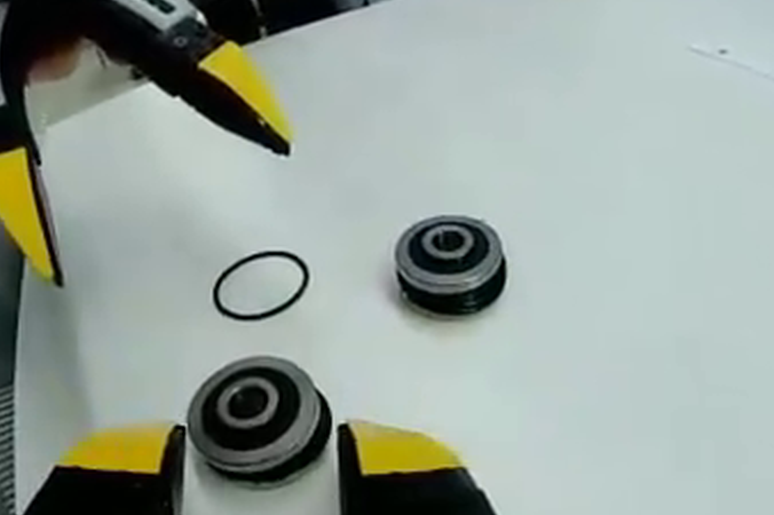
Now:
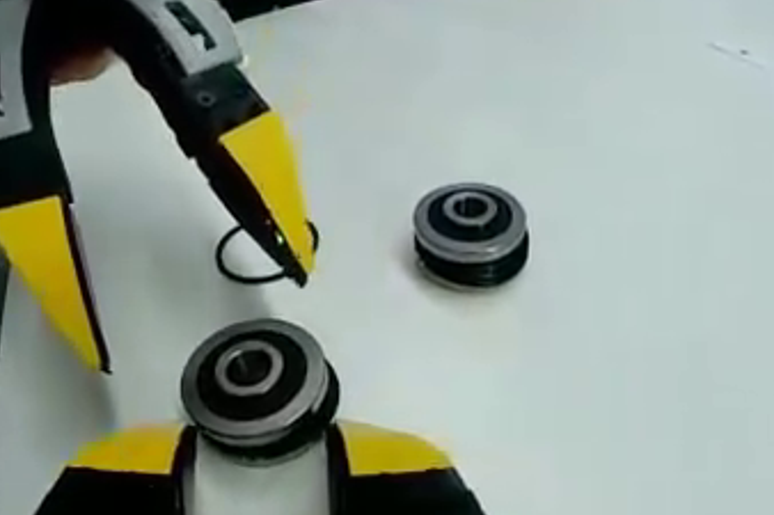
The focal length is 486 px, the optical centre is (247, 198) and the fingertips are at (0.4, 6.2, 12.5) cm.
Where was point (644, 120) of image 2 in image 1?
[620, 133]
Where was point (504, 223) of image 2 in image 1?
[482, 253]
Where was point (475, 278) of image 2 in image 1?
[456, 306]
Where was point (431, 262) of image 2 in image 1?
[414, 294]
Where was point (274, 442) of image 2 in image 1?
[273, 468]
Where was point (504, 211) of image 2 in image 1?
[481, 242]
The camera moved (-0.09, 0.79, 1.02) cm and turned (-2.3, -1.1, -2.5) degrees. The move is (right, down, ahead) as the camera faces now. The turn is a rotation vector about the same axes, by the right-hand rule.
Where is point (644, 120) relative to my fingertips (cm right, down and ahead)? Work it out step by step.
In image 1: (620, 133)
Lens distortion: too large to triangulate
Depth: about 20.8 cm
Right of the camera: about 22.9 cm
Down from the camera: about -4.5 cm
From the fingertips = (right, down, depth) - fingertips = (22.9, -4.5, 20.8) - (0.4, 6.2, 12.5) = (22.5, -10.7, 8.3) cm
Would closing now pinch that exact spot? no
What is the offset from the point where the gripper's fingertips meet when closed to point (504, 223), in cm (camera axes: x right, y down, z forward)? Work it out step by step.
In image 1: (482, 253)
Lens distortion: too large to triangulate
Depth: about 15.2 cm
Right of the camera: about 8.9 cm
Down from the camera: about 0.9 cm
From the fingertips = (right, down, depth) - fingertips = (8.9, 0.9, 15.2) - (0.4, 6.2, 12.5) = (8.5, -5.3, 2.7) cm
Would closing now pinch that exact spot? no
